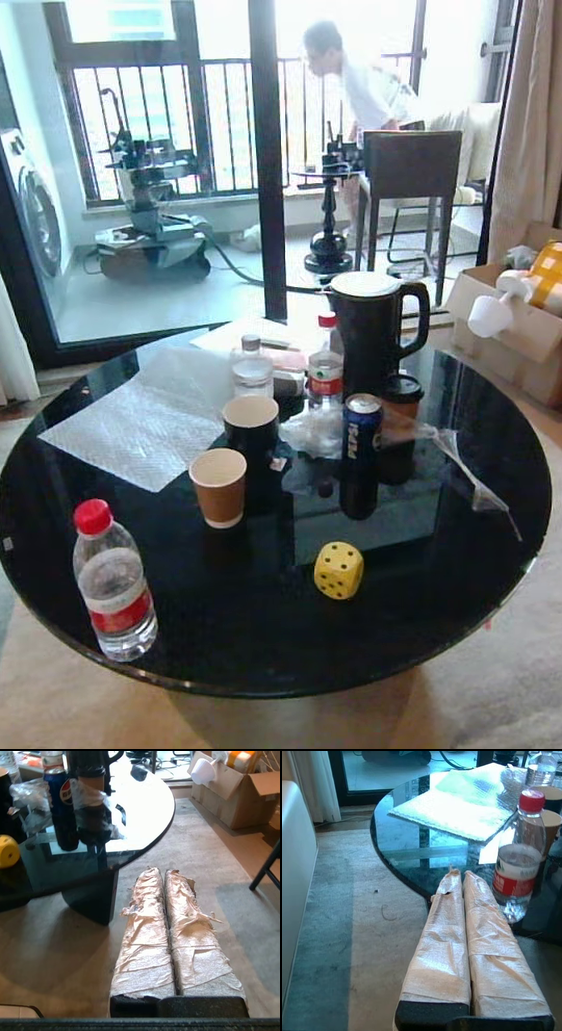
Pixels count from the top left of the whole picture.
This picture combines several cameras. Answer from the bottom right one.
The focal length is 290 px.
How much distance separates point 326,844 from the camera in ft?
5.078

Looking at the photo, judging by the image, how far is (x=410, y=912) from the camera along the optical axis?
1134 millimetres

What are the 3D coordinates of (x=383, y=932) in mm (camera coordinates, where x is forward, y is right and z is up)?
(1053, -142, -155)

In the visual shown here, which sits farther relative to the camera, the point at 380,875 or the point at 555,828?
the point at 380,875

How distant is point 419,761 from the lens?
8.527ft

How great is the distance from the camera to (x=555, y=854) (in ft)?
2.133

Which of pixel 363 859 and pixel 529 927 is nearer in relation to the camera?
pixel 529 927

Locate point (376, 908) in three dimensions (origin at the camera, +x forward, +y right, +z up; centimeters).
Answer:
(115.5, -18.3, -7.1)

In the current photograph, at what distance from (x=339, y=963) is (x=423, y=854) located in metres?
0.517

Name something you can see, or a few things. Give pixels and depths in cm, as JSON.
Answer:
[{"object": "red cap", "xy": [532, 801], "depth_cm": 36.7}]

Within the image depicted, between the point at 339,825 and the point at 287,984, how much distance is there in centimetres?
120.6

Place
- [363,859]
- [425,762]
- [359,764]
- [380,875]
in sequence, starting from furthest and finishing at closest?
[425,762] > [359,764] > [363,859] > [380,875]

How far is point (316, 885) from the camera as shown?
1.276 meters

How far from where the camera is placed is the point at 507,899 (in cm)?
44.5

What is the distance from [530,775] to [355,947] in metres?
0.761

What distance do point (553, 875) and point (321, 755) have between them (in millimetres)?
1378

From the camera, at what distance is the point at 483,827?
747 millimetres

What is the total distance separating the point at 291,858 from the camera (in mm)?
830
